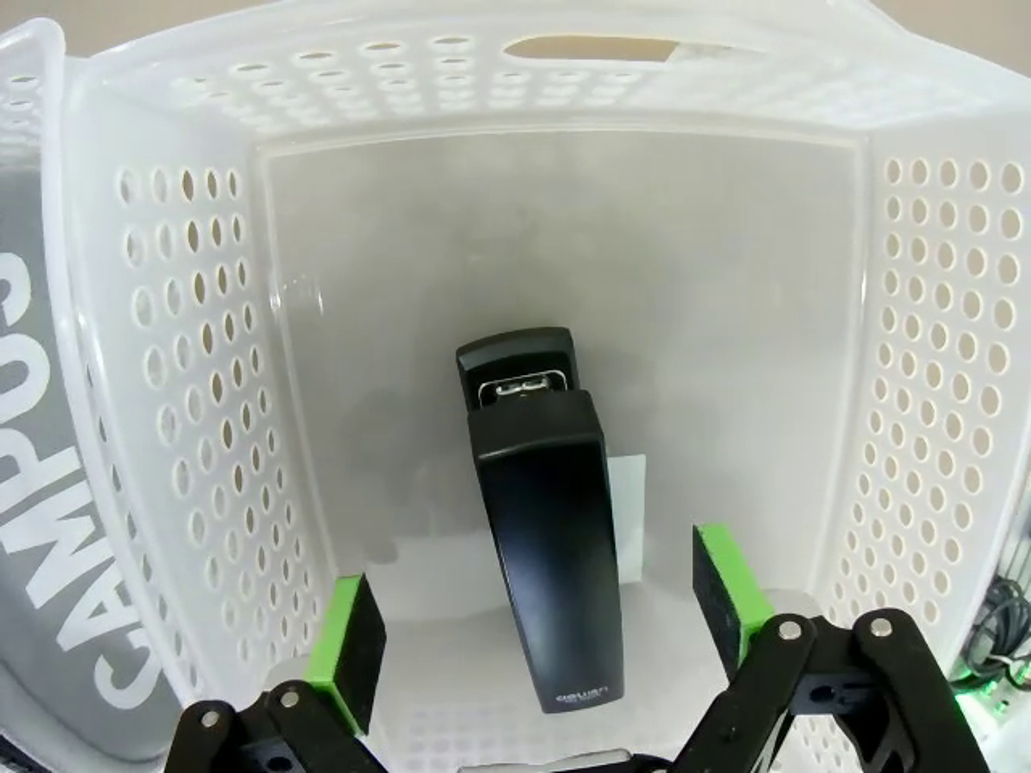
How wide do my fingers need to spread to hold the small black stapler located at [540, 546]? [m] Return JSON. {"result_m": 0.029}
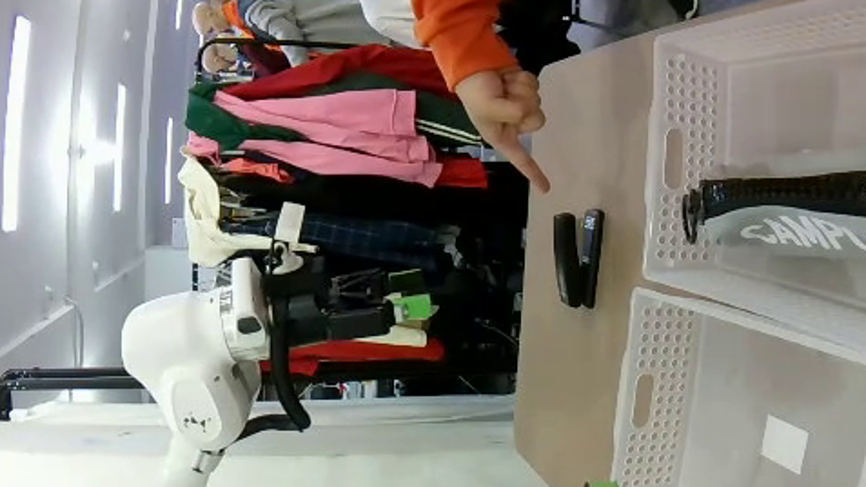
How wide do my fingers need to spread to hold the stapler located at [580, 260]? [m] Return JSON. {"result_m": 0.055}
